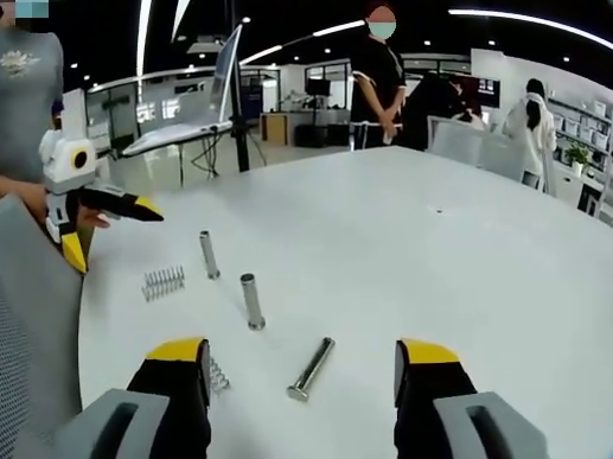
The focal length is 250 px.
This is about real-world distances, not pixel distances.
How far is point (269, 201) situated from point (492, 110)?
360.5cm

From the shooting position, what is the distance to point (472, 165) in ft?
2.96

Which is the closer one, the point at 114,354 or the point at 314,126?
the point at 114,354

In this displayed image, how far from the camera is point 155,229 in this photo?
392 mm

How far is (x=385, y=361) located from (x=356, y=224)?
24.6cm

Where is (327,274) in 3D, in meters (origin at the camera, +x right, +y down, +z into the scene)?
(0.025, 0.051, 0.286)

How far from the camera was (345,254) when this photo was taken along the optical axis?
12.67 inches

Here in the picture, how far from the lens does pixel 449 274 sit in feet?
0.90

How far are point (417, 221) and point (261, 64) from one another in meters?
5.77

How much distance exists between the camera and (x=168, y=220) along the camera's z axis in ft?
1.40

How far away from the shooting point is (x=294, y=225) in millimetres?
395

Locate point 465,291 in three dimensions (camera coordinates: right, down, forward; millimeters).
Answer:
(186, 70, 246)

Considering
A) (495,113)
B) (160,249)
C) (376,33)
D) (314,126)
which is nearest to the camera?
(160,249)

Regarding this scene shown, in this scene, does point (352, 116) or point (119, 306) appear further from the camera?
point (352, 116)

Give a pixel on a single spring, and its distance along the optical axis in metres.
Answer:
(217, 370), 0.170 metres

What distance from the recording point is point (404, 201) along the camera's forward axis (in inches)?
19.36

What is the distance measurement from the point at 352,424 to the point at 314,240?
0.25 metres

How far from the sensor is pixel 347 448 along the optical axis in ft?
0.38
